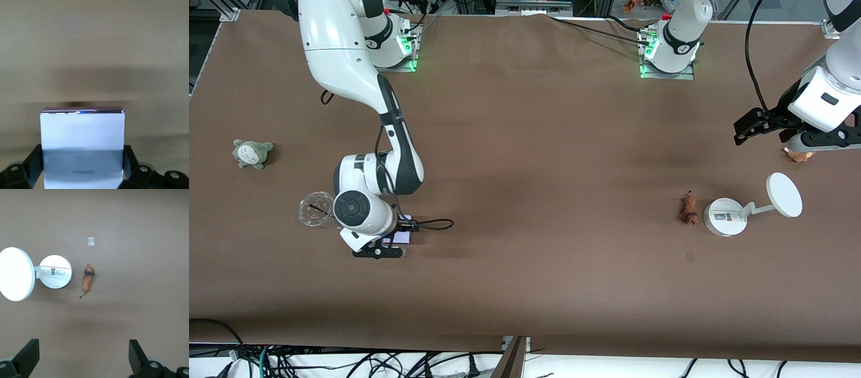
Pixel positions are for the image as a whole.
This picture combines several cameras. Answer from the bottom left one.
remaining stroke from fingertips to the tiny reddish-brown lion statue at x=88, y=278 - 348 millimeters
